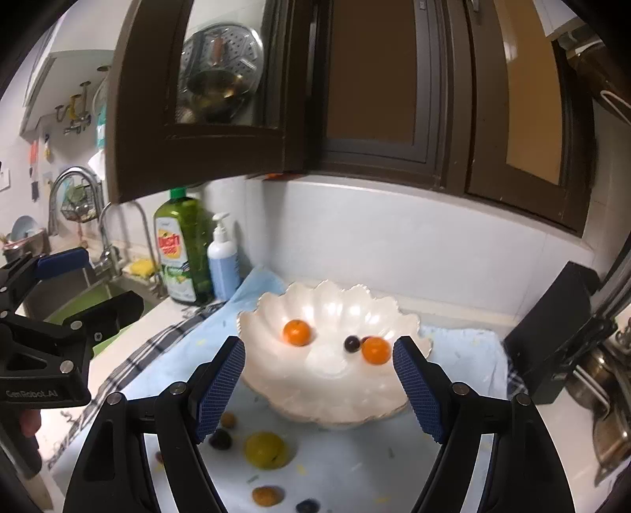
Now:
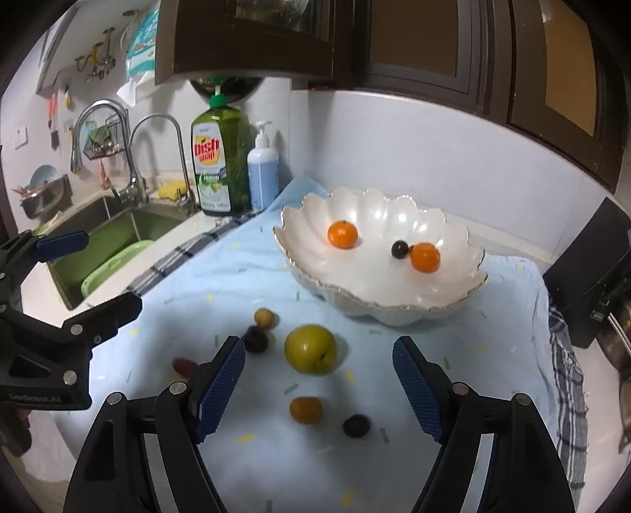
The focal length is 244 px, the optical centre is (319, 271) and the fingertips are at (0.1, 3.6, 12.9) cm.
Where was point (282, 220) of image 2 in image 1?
[238, 326]
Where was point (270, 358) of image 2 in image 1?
[234, 454]
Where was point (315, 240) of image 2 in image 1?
[272, 340]
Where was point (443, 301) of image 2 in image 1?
[390, 398]
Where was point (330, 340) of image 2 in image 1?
[280, 446]
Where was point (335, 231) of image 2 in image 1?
[289, 332]
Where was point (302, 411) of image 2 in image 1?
[260, 498]
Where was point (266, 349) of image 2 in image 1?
[230, 447]
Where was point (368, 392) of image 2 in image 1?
[317, 481]
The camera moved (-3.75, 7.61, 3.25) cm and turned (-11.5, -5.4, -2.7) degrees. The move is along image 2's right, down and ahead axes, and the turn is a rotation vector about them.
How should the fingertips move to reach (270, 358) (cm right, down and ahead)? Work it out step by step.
In image 1: (234, 454)
Lens distortion: too large to triangulate
Depth: about 22.8 cm
Right of the camera: about -4.8 cm
Down from the camera: about 8.6 cm
Offset = (right, down, depth) - fingertips = (-4.8, 8.6, 22.8) - (0.1, 3.6, 12.9) = (-4.9, 5.0, 9.9) cm
Would closing now pinch that exact spot? no
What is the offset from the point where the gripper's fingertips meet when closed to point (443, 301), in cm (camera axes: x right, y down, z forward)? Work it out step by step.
In image 1: (390, 398)
Lens distortion: too large to triangulate
Depth: about 26.5 cm
Right of the camera: about 15.0 cm
Down from the camera: about 3.6 cm
Offset = (right, down, depth) - fingertips = (15.0, 3.6, 26.5) - (0.1, 3.6, 12.9) = (14.9, 0.0, 13.6) cm
Would closing now pinch that exact spot? no
